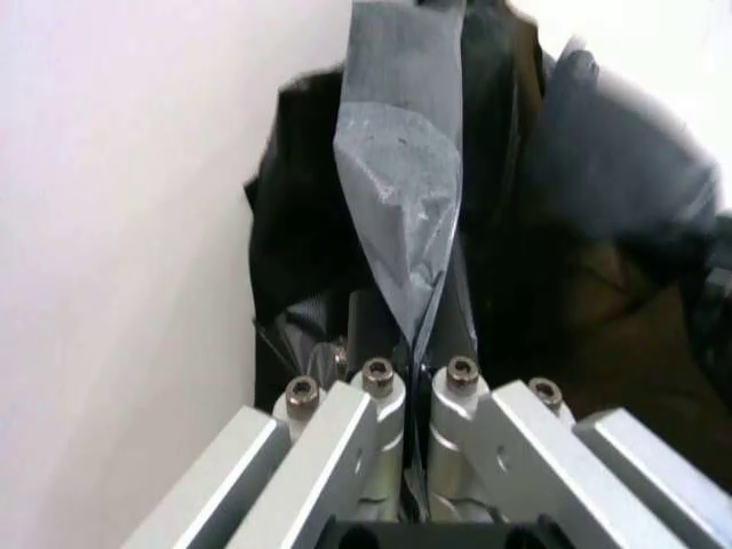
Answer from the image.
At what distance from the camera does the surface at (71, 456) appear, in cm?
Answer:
About 24.2 cm.
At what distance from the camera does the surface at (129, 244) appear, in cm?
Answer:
About 22.9 cm.
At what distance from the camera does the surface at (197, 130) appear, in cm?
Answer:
About 23.2 cm.
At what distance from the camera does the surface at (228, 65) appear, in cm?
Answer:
About 23.1 cm.
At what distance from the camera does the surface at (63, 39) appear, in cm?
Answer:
About 19.2 cm.
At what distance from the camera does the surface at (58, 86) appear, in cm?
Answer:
About 19.6 cm.
